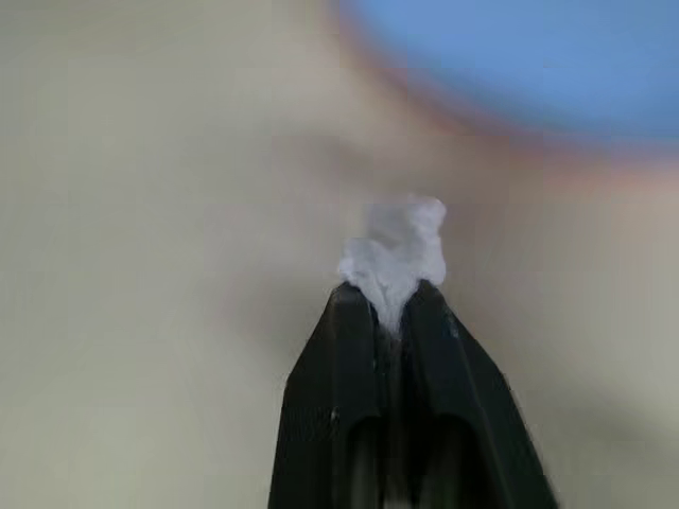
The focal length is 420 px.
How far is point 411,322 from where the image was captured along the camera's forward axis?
7.1 cm

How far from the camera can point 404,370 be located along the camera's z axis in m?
0.071

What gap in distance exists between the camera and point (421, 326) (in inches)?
2.74

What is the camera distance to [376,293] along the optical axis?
7.9 centimetres

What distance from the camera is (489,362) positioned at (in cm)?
6.7

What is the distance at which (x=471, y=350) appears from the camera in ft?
0.223

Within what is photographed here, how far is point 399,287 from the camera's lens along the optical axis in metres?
0.080

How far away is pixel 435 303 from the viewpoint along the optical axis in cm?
7.4

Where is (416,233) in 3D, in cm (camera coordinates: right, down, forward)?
(1.8, -0.4, 9.3)

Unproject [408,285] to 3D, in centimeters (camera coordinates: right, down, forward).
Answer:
(1.4, 0.7, 8.1)

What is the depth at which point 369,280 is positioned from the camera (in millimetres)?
82
